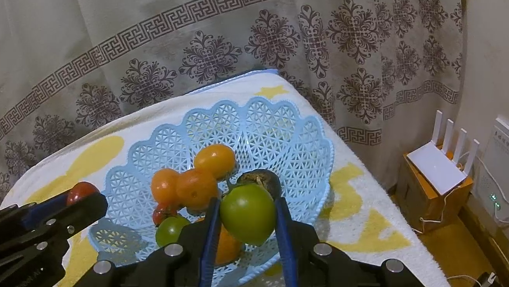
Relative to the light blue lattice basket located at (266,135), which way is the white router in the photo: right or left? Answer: right
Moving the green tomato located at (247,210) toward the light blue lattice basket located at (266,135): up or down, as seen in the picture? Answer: up
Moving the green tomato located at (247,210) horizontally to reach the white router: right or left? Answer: right
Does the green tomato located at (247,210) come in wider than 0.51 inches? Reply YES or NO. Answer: YES.
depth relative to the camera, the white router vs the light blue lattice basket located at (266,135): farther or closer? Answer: farther
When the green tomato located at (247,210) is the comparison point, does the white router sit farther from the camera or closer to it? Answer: farther
